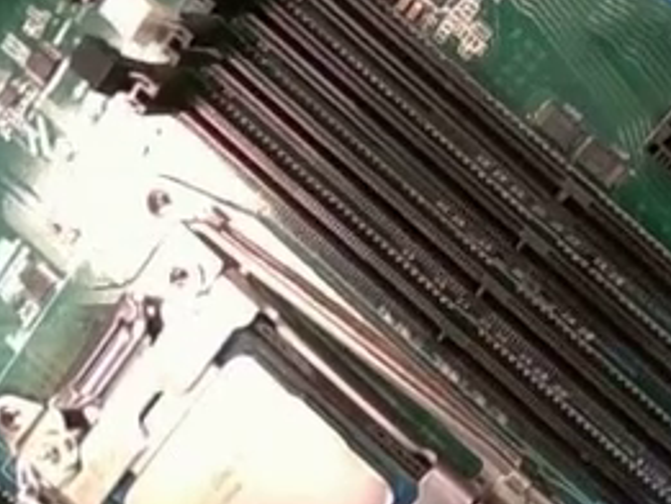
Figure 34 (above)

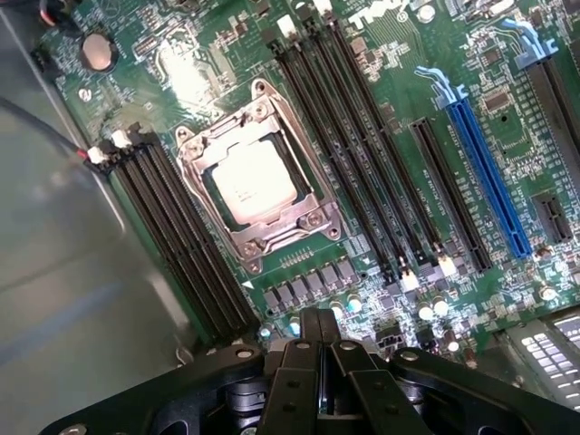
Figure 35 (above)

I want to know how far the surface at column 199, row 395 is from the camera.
From the viewpoint of this photo, the surface at column 199, row 395 is 8.9 centimetres away.
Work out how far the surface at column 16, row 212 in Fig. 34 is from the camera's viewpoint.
The distance between the lens and the surface at column 16, row 212 in Fig. 34 is 19.9 centimetres.
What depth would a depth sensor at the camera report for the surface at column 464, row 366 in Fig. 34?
The range from the camera to the surface at column 464, row 366 in Fig. 34 is 16.8 centimetres.
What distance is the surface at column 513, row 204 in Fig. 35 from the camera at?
Looking through the camera, the surface at column 513, row 204 in Fig. 35 is about 19.2 centimetres away.
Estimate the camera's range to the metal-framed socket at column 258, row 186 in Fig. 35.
The depth of the metal-framed socket at column 258, row 186 in Fig. 35 is 21.0 centimetres.
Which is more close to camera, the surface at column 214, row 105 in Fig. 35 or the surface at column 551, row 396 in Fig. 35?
Looking at the surface at column 214, row 105 in Fig. 35 and the surface at column 551, row 396 in Fig. 35, the camera sits closer to the surface at column 551, row 396 in Fig. 35.
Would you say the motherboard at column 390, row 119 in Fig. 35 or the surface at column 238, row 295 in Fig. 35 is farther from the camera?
Of the two, the motherboard at column 390, row 119 in Fig. 35 and the surface at column 238, row 295 in Fig. 35, the farther is the surface at column 238, row 295 in Fig. 35.
